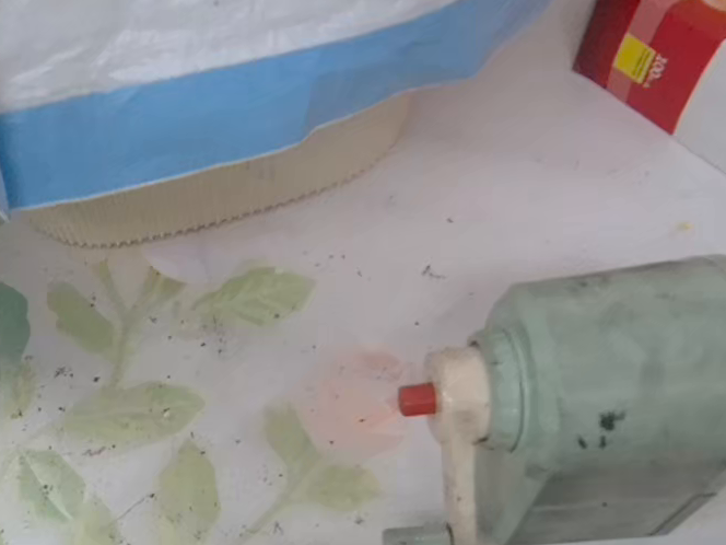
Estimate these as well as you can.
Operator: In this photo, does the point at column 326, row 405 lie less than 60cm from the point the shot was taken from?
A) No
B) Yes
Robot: B)
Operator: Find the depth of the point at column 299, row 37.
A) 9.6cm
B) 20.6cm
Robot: B)
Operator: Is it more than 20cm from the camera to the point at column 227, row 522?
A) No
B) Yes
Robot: B)
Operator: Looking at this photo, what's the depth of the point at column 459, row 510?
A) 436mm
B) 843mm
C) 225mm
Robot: C)
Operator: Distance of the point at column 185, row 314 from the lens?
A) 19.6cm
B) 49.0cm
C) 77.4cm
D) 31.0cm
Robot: D)
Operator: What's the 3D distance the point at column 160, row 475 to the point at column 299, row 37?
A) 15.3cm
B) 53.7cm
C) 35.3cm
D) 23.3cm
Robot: A)
